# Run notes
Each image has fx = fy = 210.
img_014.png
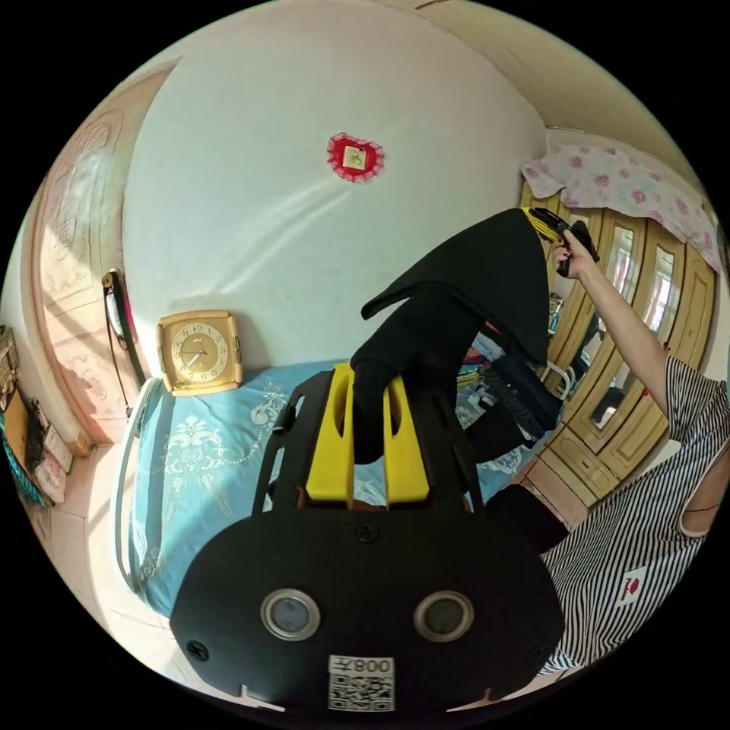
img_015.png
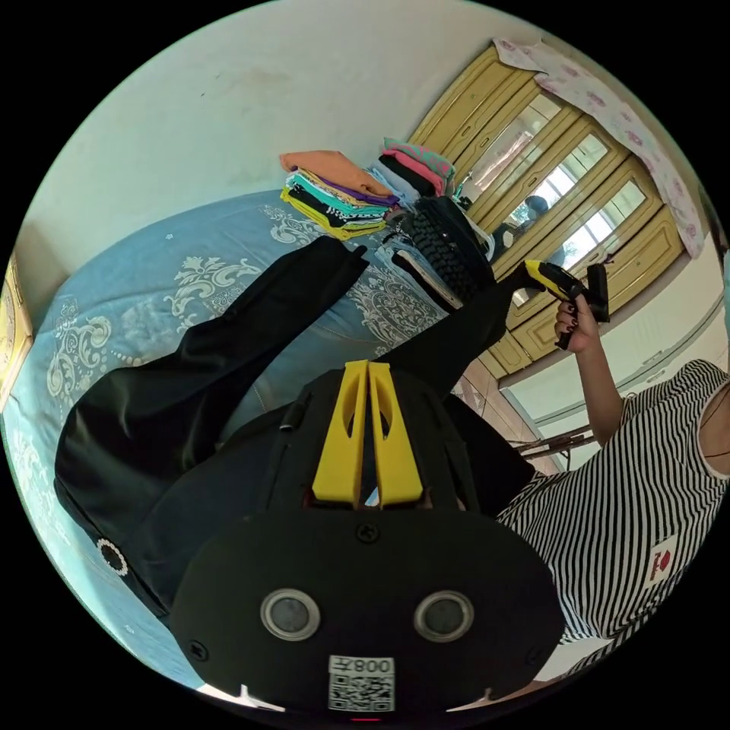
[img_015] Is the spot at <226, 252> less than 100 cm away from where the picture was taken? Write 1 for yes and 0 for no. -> 1
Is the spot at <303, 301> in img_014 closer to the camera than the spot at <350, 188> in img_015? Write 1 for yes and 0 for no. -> 0
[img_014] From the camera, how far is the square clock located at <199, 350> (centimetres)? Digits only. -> 96.0
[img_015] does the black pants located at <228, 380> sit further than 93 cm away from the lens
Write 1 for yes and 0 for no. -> 0
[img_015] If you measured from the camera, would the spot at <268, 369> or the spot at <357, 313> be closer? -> spot at <268, 369>
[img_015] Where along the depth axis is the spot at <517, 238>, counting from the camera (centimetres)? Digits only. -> 122.9
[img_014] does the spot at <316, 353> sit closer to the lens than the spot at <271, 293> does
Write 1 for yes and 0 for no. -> 0
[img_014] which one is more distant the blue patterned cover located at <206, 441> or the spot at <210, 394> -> spot at <210, 394>
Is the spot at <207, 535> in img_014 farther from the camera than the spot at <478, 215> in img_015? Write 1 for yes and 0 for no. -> 0
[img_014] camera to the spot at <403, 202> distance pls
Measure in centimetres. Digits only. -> 104.0
